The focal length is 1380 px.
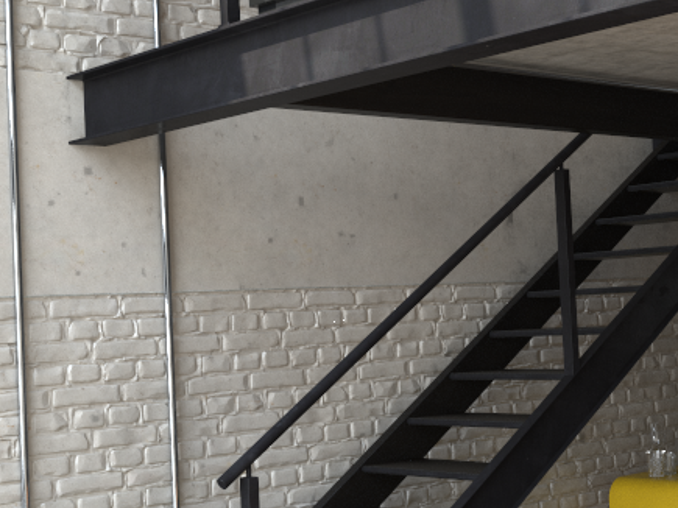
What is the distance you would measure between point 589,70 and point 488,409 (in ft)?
5.81

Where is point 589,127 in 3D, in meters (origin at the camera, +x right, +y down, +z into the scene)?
(0.95, -0.48, 5.15)

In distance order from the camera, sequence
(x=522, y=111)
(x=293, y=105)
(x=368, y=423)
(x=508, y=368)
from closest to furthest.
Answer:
(x=293, y=105)
(x=522, y=111)
(x=368, y=423)
(x=508, y=368)

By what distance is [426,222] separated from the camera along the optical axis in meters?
6.00

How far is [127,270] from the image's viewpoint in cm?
508

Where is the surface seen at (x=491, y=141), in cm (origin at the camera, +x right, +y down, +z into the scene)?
(70, -52, 628)

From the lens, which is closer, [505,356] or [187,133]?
[187,133]

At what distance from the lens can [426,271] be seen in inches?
235

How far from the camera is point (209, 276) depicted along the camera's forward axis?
17.4 ft

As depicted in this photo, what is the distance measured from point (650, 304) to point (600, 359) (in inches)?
15.1

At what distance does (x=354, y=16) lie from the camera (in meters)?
3.83

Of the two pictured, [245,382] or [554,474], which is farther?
[554,474]

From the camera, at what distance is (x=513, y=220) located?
634 cm

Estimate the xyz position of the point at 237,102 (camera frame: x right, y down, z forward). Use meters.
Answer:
(-0.30, -0.45, 4.16)

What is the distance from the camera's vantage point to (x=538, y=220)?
644 cm

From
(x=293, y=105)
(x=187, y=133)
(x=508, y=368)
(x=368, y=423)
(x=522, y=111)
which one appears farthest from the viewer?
(x=508, y=368)

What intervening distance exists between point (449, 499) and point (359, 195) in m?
1.39

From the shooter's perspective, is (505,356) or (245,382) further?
(505,356)

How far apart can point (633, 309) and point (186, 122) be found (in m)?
2.00

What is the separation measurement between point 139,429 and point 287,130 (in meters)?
1.33

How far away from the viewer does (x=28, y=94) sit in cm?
489

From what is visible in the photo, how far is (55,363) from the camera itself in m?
4.89

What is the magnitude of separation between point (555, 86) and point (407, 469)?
154cm
